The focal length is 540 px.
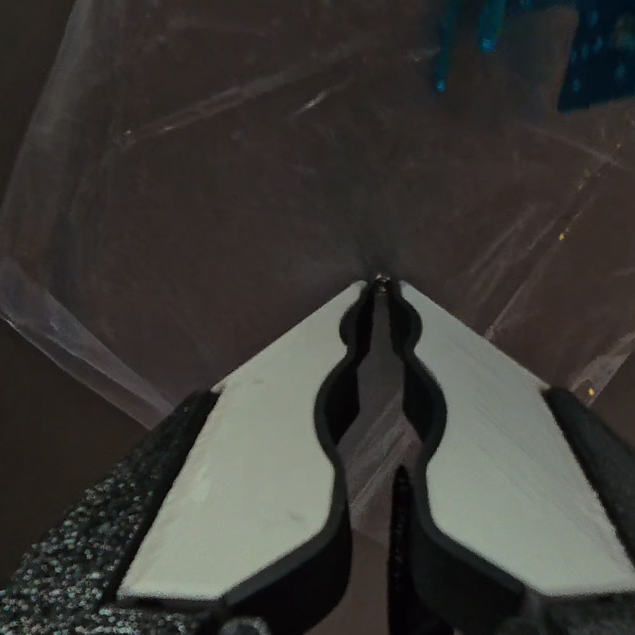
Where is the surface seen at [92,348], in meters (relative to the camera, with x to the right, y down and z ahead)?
(-0.064, 0.010, 0.168)

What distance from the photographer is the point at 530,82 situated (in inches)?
5.37

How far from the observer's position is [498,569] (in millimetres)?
62

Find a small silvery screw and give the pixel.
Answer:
[380, 282]

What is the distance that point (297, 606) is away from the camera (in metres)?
0.070

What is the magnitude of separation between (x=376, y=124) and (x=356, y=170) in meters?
0.013

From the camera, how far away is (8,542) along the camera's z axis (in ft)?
0.614

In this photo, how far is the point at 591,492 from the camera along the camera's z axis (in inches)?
2.76

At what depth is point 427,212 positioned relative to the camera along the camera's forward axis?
0.147 meters

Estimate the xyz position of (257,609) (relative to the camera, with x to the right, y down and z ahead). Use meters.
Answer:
(-0.007, 0.036, 0.065)

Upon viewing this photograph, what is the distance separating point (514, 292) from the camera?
149 millimetres

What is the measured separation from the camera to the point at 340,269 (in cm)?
15.4
